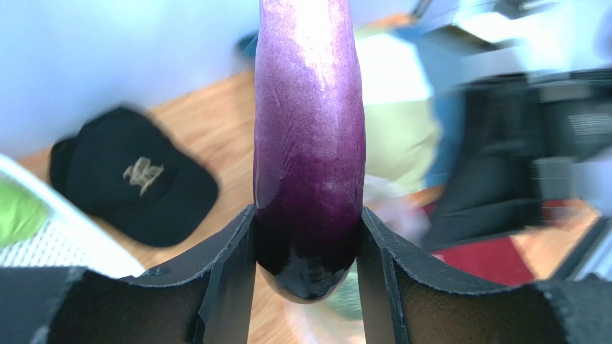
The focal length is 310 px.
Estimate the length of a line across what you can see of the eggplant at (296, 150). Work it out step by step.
Actual size ≈ 4.2 cm
Edges: (254, 150), (366, 150)
Size in pixels = 366 - 254 = 112 px
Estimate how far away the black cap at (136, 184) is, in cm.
45.6
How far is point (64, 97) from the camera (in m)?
0.46
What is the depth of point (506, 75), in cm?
19.5
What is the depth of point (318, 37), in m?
0.10
